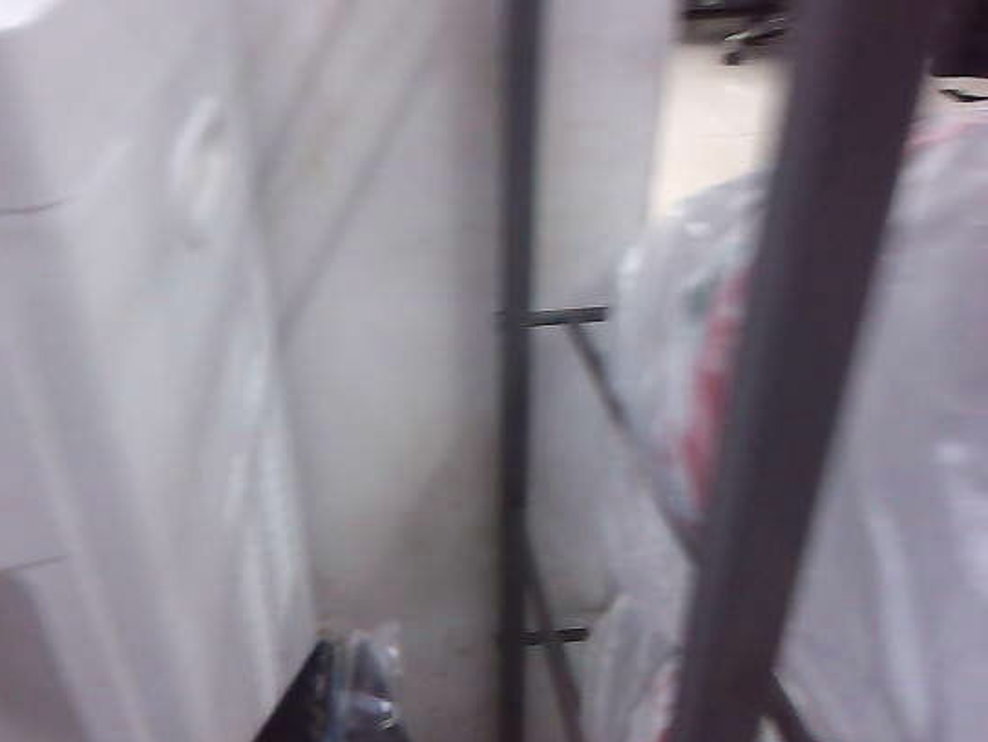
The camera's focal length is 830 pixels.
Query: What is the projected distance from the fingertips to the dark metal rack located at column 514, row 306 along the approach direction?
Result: 39.9cm
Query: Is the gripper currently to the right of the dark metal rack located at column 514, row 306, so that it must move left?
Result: no
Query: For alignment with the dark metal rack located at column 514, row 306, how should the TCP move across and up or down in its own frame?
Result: right: 6.5cm / down: 19.0cm
